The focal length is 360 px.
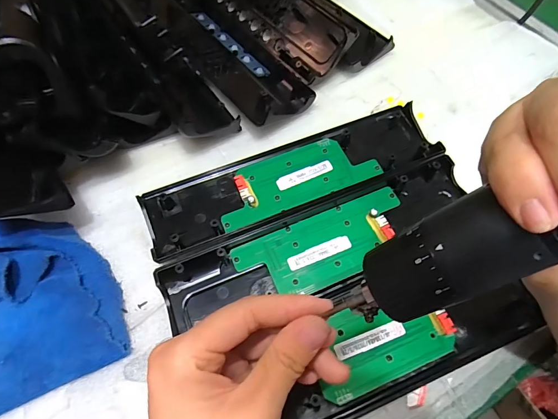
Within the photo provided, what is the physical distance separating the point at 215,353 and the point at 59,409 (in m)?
0.144

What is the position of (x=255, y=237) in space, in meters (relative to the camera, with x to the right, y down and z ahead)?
(-0.018, 0.021, 0.276)

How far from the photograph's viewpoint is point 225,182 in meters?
0.307

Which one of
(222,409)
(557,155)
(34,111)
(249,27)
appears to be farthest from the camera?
(249,27)

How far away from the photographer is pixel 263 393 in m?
0.162

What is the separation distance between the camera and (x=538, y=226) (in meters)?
0.104

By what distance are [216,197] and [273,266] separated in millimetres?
80

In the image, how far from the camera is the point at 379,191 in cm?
28.7

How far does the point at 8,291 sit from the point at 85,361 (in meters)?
0.071

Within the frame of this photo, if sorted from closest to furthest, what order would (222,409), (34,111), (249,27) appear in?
(222,409), (34,111), (249,27)

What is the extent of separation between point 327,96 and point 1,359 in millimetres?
330

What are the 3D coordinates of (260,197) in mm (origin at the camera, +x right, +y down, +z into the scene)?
(-15, -10, 290)

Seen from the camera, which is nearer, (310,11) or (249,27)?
(310,11)

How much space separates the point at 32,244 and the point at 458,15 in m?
0.471

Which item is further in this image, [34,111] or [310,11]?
[310,11]

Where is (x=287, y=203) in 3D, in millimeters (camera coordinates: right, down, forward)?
(7, -4, 287)

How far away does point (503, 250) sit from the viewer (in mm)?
118

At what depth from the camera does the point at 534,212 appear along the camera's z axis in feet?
0.343

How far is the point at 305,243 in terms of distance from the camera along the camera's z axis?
0.273m

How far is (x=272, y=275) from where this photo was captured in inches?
10.36

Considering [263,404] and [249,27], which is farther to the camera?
[249,27]

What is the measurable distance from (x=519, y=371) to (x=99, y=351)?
0.284 metres

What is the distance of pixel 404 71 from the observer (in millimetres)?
362
